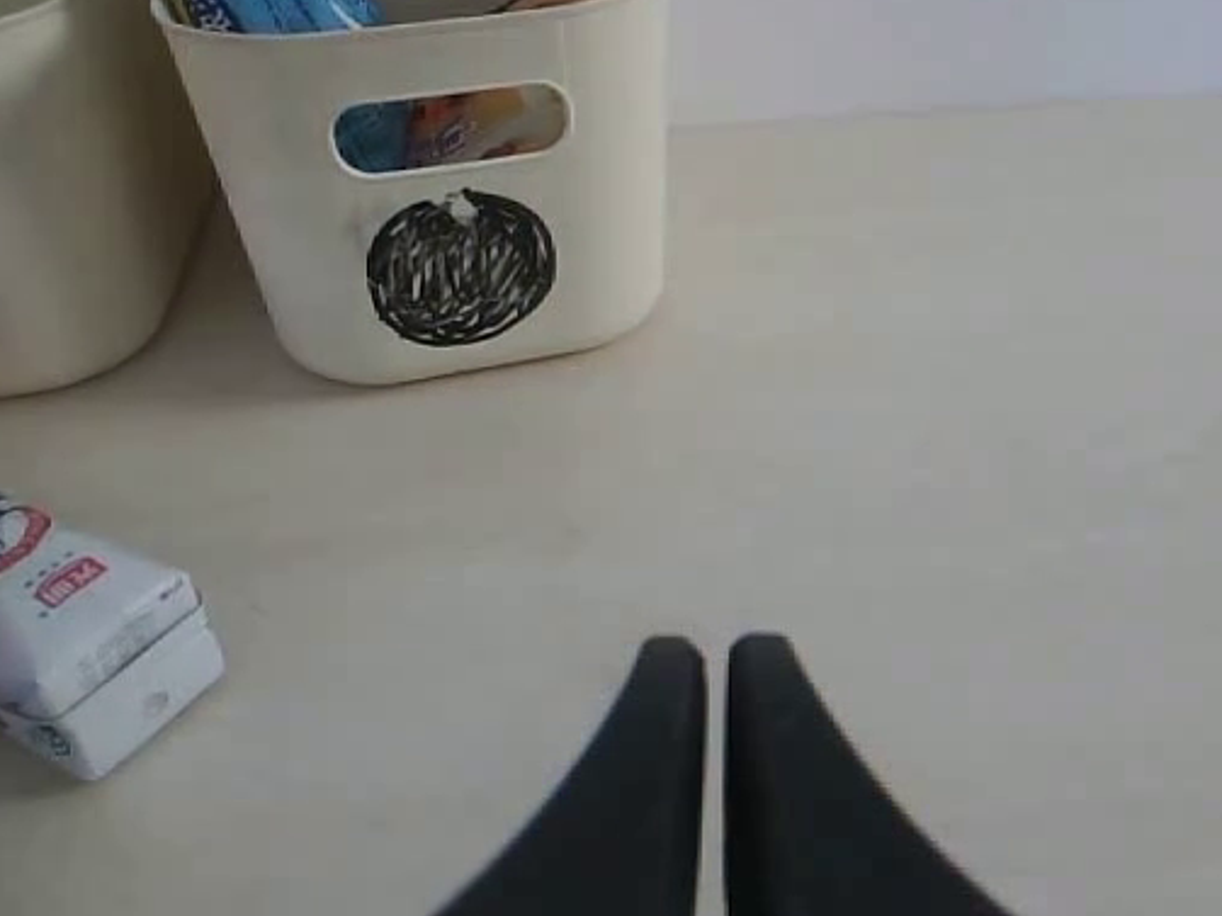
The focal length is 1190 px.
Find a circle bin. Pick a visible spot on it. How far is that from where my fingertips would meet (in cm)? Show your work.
Where the fingertips would meet: pixel (726, 716), depth ≈ 12.0 cm
Circle bin: pixel (576, 280), depth ≈ 45.8 cm
Forward = object depth - fingertip depth = 45.8 - 12.0 = 33.8 cm
Right of the fingertips ≈ -5.9 cm
Down from the fingertips ≈ -7.7 cm
Straight-line distance = √(forward² + right² + down²) = √(33.8² + (-5.9)² + (-7.7)²) = 35.2 cm
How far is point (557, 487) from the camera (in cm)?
41.9
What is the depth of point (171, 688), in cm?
33.2
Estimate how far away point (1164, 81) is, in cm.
67.4
